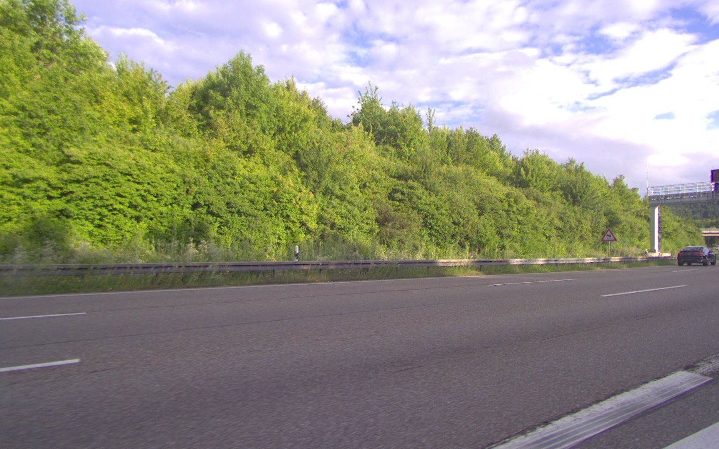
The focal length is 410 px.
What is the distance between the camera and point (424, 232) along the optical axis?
25.8 meters

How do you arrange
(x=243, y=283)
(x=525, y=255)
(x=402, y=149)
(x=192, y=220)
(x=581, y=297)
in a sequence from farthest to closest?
(x=402, y=149), (x=525, y=255), (x=192, y=220), (x=243, y=283), (x=581, y=297)

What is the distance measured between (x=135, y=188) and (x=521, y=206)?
26.8 m

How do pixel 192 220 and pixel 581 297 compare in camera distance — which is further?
pixel 192 220

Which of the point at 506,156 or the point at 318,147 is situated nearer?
the point at 318,147

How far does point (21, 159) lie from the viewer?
16.7 meters

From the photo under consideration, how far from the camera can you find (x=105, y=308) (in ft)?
25.7

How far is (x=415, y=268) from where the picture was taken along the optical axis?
62.4 feet

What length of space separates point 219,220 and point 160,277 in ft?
22.8

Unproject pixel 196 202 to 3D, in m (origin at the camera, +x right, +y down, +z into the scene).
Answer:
(-7.74, -1.02, 19.37)

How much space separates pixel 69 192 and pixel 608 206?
52.6 metres

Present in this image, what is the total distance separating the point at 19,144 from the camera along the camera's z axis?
17.5 meters

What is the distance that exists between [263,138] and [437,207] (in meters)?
11.9

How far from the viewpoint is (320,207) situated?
915 inches

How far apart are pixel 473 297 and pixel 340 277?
6889 mm

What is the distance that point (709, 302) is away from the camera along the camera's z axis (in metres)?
9.85

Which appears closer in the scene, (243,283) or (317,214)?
(243,283)

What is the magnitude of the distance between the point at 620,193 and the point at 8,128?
86789 millimetres

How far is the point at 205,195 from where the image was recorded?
19.0 metres

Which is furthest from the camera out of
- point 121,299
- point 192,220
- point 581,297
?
point 192,220

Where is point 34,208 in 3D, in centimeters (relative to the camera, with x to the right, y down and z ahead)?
(-1263, -60, 1564)

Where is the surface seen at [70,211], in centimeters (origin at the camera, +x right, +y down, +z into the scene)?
(-1163, -49, 1620)

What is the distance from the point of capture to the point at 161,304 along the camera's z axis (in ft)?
28.1
